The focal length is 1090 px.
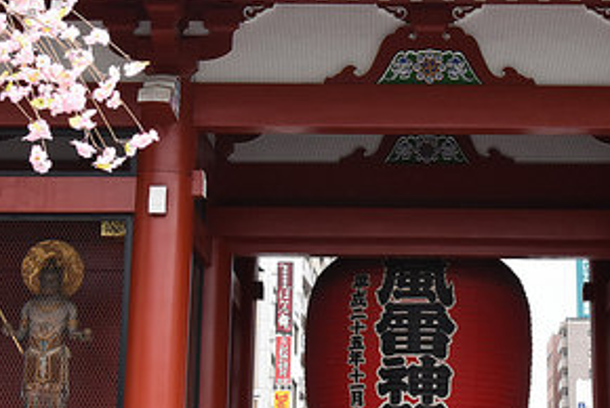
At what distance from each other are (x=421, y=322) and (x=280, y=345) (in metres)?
33.8

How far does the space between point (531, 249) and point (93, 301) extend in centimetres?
403

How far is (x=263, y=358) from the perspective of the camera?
47.6 metres

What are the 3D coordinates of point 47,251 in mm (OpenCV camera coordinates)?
(-2045, 379, 8909)

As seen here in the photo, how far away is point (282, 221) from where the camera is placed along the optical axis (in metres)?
10.5

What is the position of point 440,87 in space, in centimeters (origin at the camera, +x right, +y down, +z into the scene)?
(104, -89, 824)

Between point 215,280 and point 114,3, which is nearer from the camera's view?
point 114,3

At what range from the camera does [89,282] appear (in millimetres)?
9194

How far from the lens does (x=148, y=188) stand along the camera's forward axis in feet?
26.5

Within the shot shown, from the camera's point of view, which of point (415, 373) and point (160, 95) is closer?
point (160, 95)

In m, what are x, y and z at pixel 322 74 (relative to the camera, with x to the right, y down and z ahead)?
(0.14, -1.01, 8.47)

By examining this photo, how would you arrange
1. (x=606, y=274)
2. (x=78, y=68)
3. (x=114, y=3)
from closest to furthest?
(x=78, y=68) → (x=114, y=3) → (x=606, y=274)

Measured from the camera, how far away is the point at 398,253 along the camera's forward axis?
33.4 feet

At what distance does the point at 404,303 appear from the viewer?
32.9ft

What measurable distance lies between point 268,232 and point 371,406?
6.64 ft

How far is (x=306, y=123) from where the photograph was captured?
836cm

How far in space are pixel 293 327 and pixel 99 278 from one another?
38.1 metres

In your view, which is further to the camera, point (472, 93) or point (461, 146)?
point (461, 146)

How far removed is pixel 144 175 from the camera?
8.13 metres

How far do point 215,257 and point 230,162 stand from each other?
1.00 meters

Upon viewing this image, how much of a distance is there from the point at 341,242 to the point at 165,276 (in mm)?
2812

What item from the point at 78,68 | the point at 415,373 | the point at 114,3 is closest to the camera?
the point at 78,68

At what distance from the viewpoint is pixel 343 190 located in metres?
10.8
